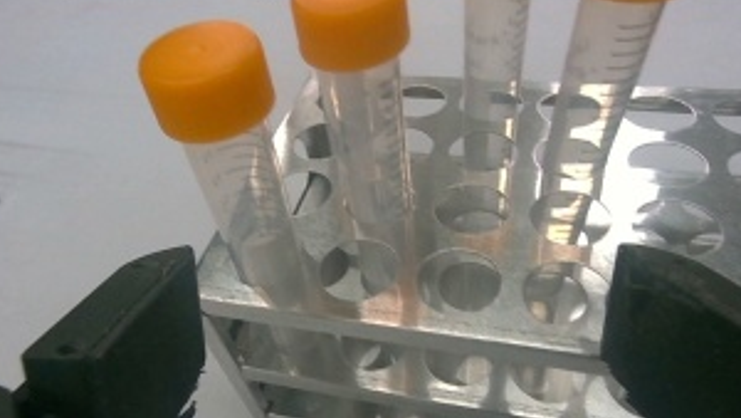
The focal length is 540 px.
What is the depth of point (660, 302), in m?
0.080
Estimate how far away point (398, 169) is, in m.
0.123
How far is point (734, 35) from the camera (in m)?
0.307
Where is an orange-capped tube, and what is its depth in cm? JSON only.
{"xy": [203, 65], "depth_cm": 8.7}
